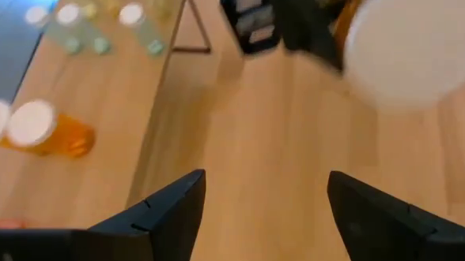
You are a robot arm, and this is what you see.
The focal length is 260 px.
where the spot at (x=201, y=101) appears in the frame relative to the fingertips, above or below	Above.
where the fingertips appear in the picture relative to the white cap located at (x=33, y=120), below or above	Below.
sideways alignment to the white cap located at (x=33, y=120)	Left by 8.4 inches.
